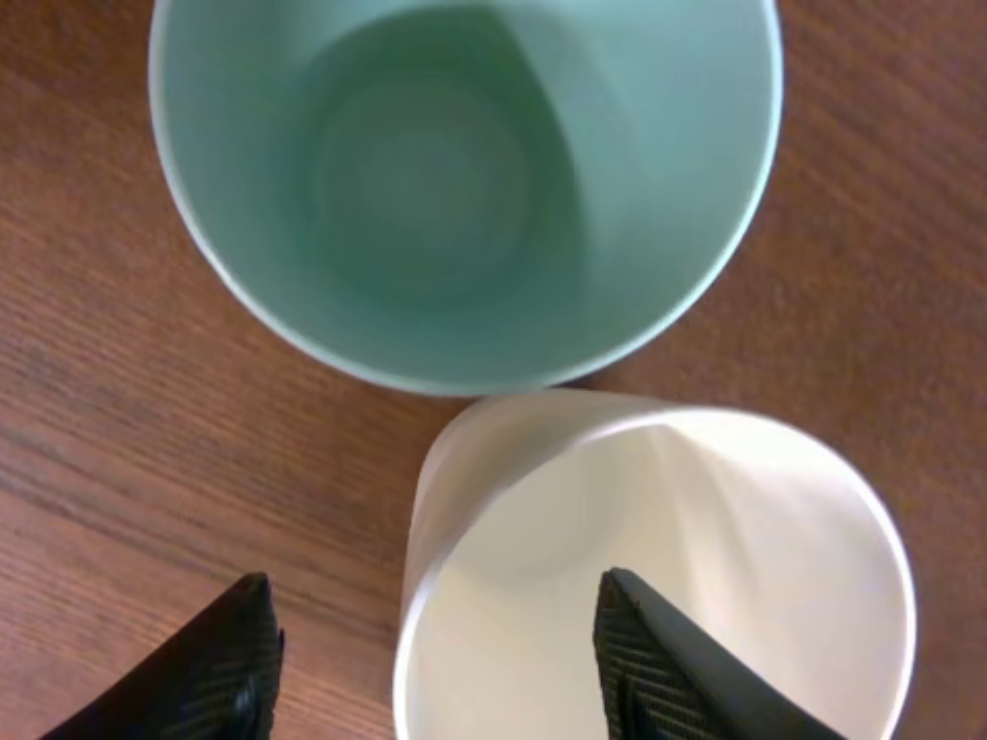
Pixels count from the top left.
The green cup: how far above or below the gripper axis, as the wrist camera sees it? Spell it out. Forty-four millimetres up
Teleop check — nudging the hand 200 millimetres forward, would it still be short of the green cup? No
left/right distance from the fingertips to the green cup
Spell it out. Six millimetres to the right
